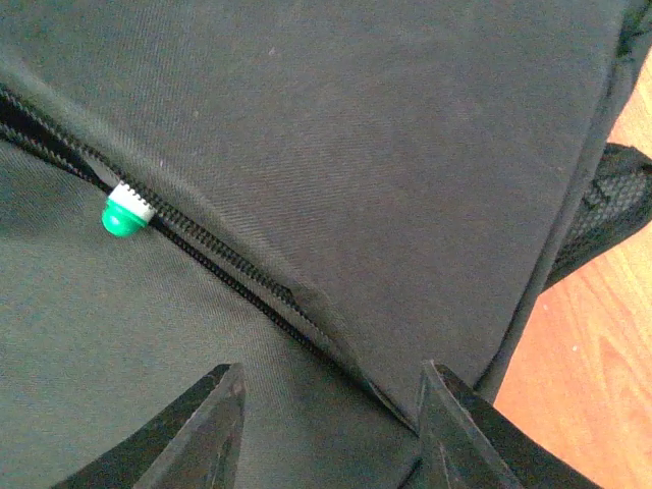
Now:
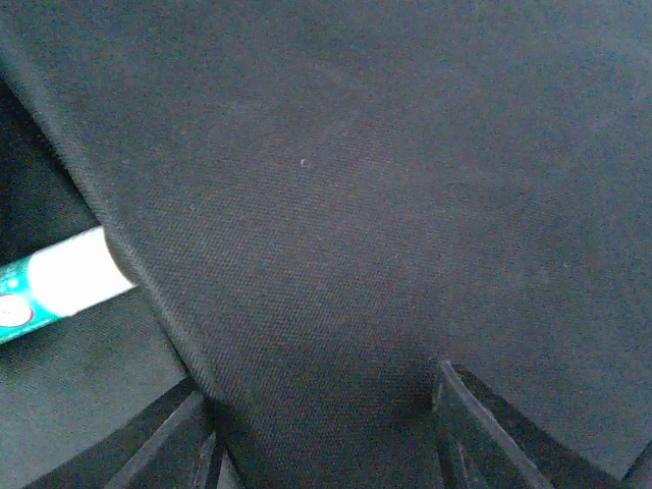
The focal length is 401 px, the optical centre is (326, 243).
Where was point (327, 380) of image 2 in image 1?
out of view
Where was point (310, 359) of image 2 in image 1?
out of view
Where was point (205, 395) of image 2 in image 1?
on the gripper
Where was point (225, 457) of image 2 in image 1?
on the gripper
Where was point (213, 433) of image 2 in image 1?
on the gripper
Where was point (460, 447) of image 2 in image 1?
on the gripper
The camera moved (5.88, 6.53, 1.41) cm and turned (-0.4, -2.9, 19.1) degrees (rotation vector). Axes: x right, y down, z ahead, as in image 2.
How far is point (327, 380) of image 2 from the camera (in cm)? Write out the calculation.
Match in image 1: out of view, so can't triangulate
Depth by eye: about 8.8 cm
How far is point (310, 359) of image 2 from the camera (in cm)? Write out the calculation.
Match in image 1: out of view, so can't triangulate
Depth by eye: about 8.7 cm
